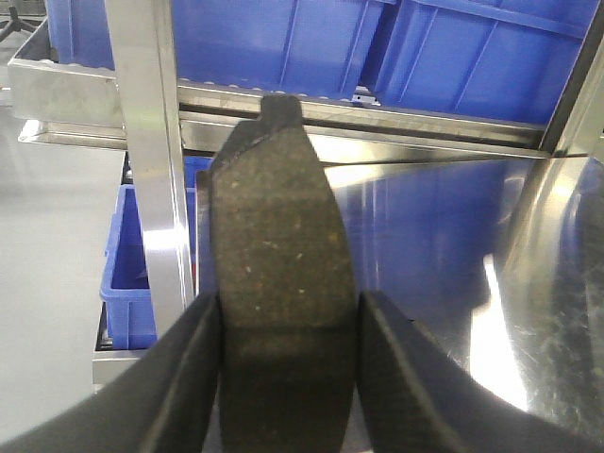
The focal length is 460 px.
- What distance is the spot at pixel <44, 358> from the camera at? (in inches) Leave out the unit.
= 51.5
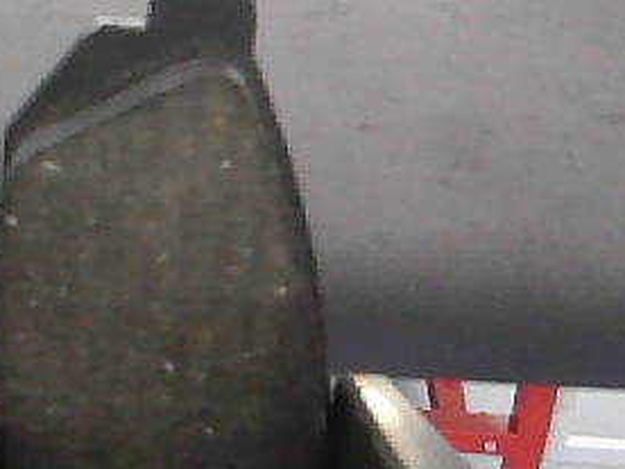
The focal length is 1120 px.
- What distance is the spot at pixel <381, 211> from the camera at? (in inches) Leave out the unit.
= 26.7
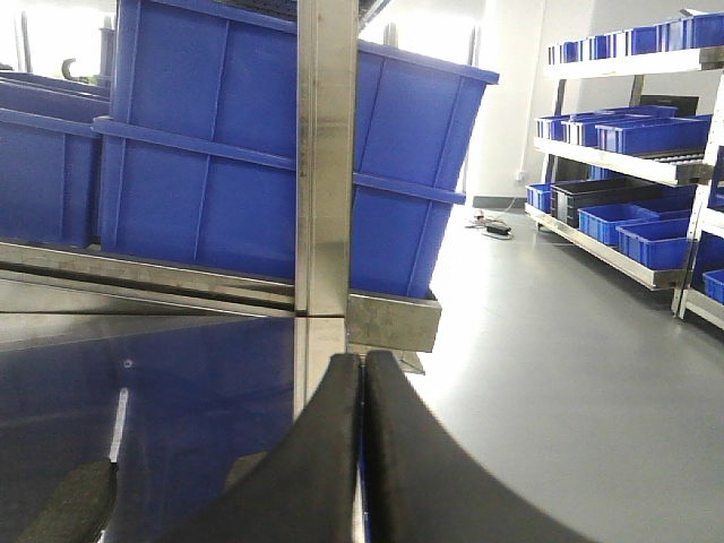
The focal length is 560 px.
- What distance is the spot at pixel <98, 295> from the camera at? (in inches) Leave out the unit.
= 25.5
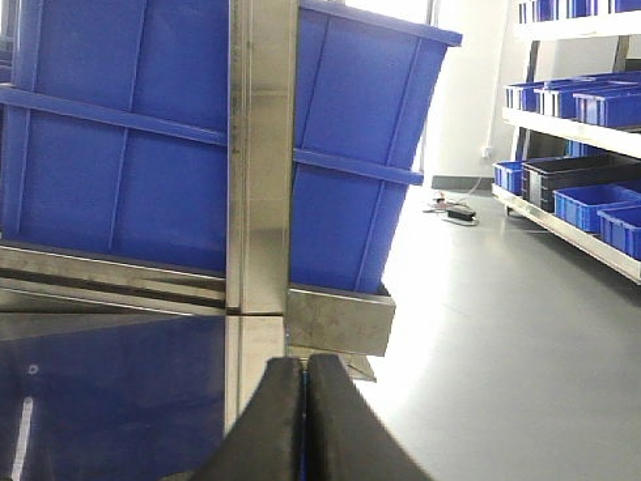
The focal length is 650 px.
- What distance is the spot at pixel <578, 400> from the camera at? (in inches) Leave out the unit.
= 86.8
